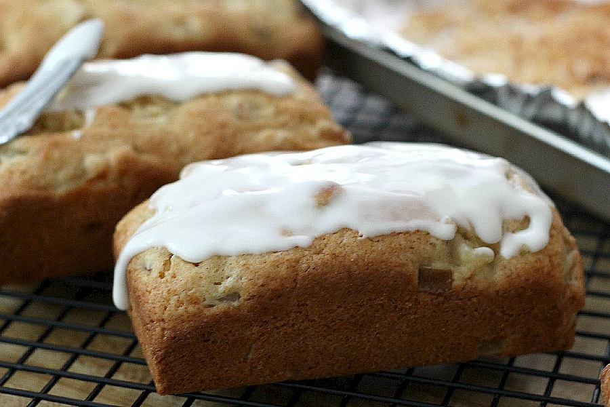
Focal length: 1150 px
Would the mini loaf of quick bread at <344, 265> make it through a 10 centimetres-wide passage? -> yes
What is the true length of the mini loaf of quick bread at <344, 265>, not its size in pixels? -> about 14.3 centimetres
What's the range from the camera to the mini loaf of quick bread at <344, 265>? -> about 34.8 centimetres
